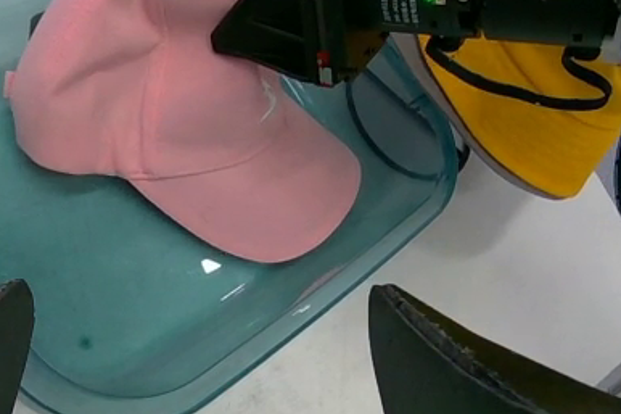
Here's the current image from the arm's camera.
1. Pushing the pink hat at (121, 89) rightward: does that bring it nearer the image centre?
yes
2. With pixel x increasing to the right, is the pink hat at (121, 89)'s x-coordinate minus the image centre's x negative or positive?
negative
